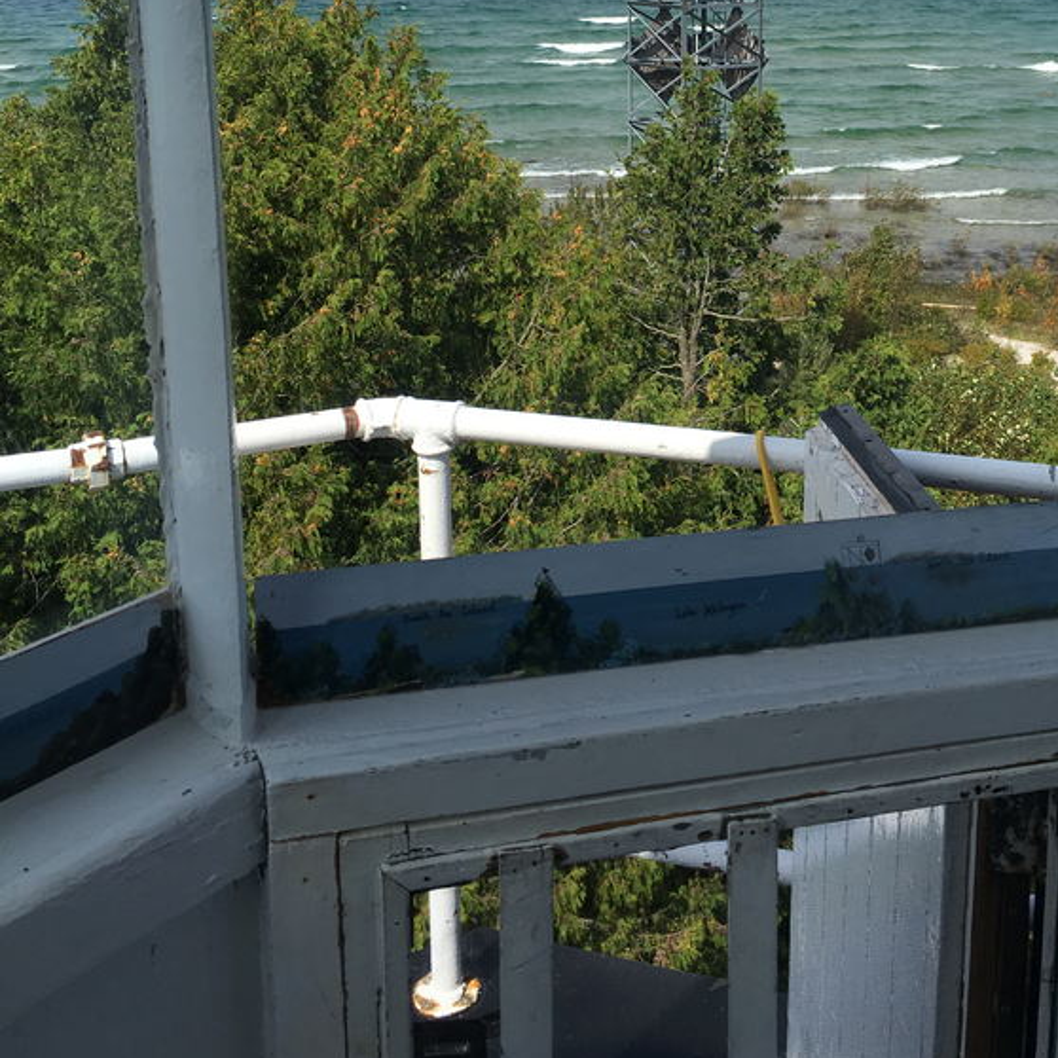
Based on this photo, what's the distance between the blue painted ledge located at 694,594 and the white metal pipe located at 440,899?
Answer: They're about 1.56 m apart.
How long is it, the white metal pipe located at 440,899?
Answer: Roughly 0.93 m.
Which one is closer up, the blue painted ledge located at 694,594 or the white metal pipe located at 440,899?
Answer: The blue painted ledge is closest.
